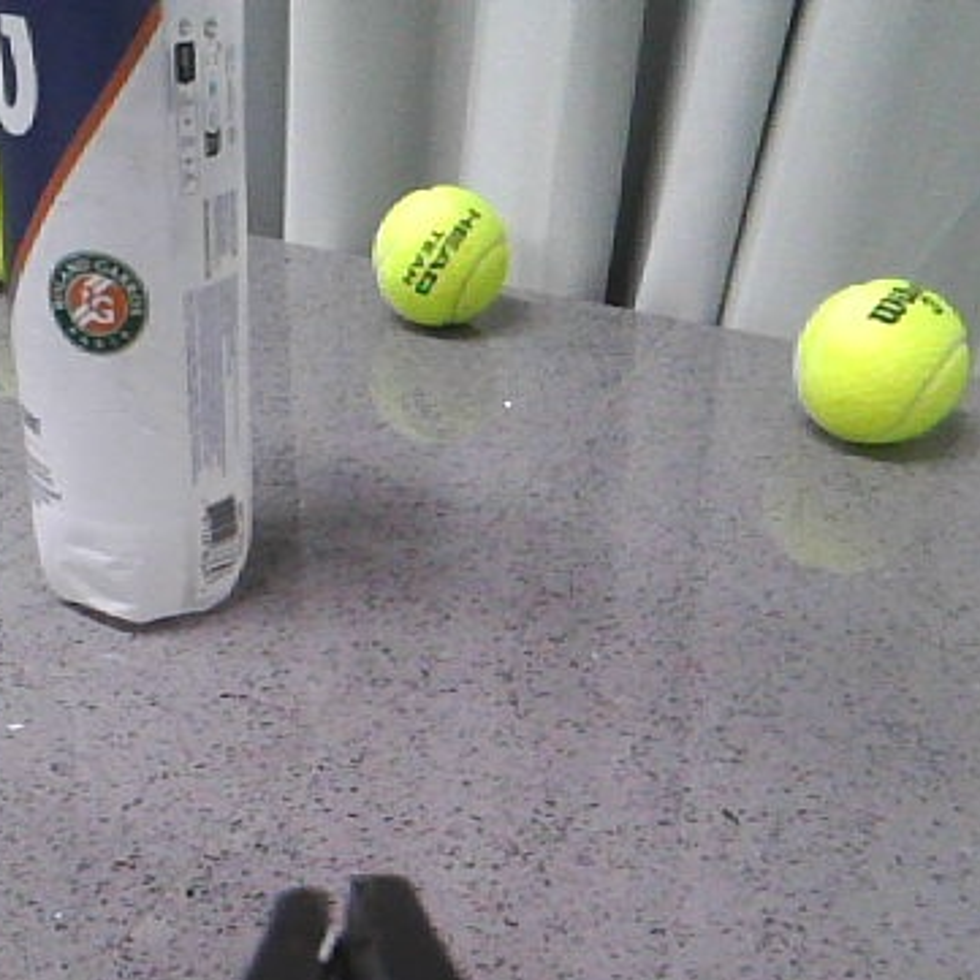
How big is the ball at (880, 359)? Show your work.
Real span ≈ 6.6 cm
Edges: (880, 280), (880, 443)
Span in the image = 443 - 280 = 163 px
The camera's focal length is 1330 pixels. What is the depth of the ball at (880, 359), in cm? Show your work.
Depth = focal length · real span / span in the image = 1330 · 6.6 / 163 = 53.9 cm
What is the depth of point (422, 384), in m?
0.620
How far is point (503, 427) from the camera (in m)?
0.584
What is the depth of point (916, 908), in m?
0.351
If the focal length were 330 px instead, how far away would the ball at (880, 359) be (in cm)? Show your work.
Depth = focal length · real span / span in the image = 330 · 6.6 / 163 = 13.4 cm
